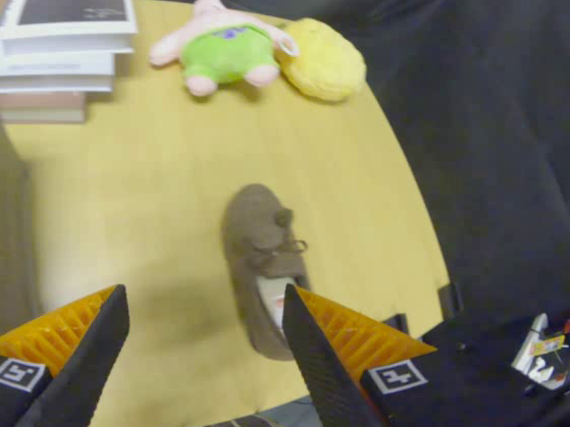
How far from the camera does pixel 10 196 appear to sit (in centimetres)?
23.2

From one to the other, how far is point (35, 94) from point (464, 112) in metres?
1.107

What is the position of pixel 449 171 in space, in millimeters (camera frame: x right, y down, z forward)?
(557, -136, 1023)

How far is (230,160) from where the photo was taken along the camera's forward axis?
0.452 m

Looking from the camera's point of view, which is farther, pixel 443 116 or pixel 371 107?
pixel 443 116

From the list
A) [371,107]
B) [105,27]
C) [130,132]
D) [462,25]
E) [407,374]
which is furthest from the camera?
[462,25]

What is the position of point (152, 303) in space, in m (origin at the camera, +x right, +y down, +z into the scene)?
(-0.135, 0.114, 0.326)

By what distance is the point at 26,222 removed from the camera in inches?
11.17

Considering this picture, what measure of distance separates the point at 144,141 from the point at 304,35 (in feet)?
1.244

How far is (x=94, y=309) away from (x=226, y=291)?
10.28 inches

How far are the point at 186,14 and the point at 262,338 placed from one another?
68.6cm

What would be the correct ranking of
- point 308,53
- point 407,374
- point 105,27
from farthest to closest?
point 308,53 → point 105,27 → point 407,374

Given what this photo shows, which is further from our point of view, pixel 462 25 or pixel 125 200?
pixel 462 25

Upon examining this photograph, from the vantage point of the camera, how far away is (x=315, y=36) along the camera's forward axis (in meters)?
0.533

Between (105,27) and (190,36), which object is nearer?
(105,27)

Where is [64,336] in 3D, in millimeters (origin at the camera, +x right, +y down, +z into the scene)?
(-72, 54, 91)

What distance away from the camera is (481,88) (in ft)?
2.781

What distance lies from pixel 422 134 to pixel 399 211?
2.183 feet

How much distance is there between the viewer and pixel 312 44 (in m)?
0.527

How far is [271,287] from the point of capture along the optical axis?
1.138ft

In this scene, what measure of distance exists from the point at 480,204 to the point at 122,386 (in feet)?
3.450

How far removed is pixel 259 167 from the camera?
18.44 inches

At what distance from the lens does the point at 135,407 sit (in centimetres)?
26.8
